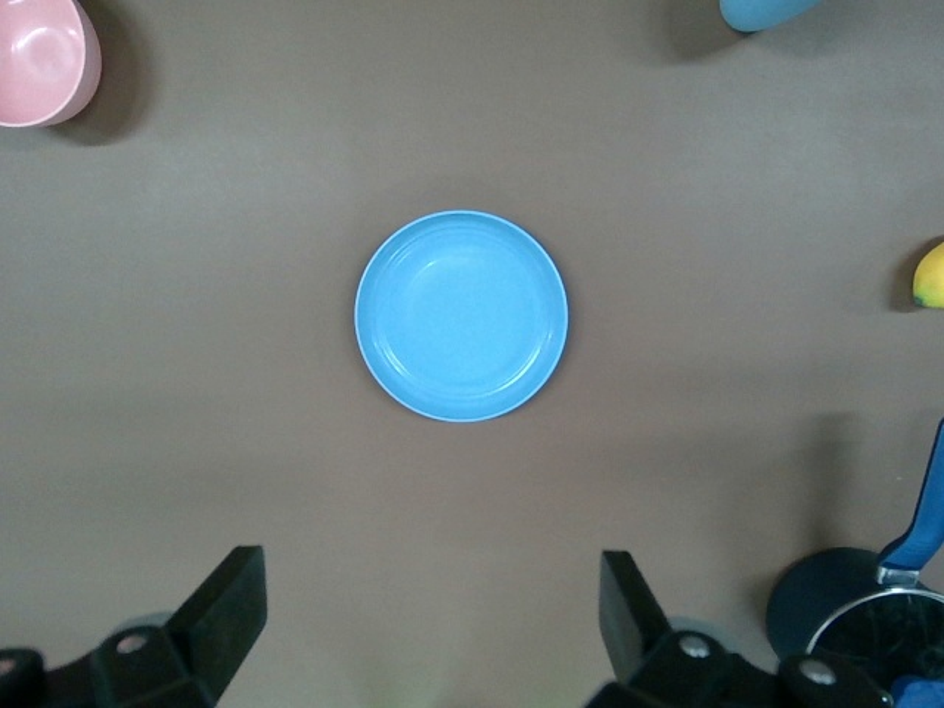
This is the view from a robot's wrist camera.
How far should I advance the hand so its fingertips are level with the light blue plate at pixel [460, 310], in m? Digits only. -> 0.395
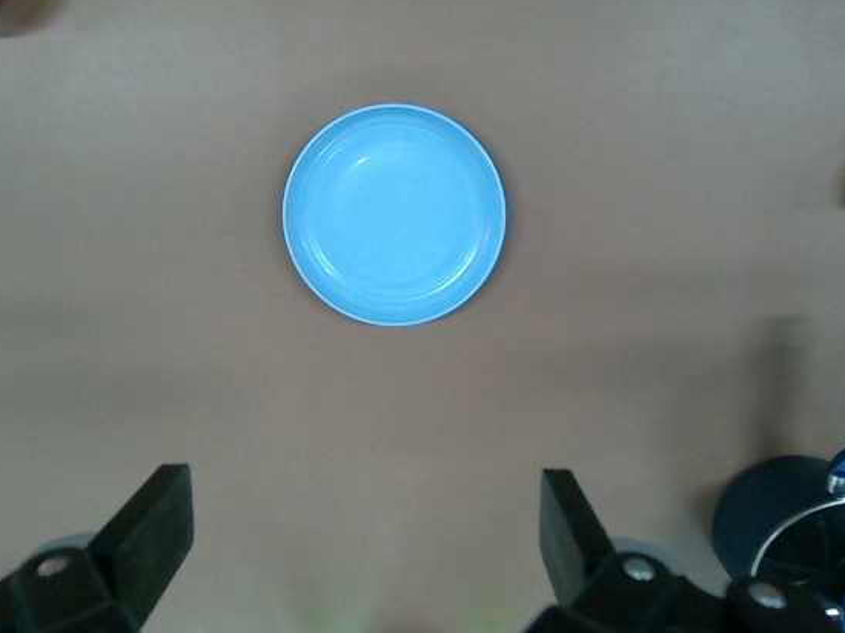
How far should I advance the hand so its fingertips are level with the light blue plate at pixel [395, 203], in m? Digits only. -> 0.393
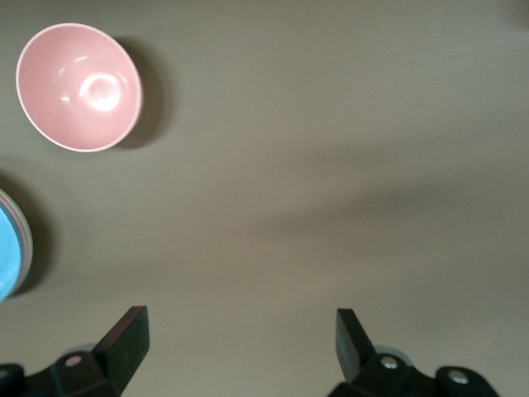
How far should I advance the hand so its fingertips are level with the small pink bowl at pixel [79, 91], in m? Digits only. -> 0.253
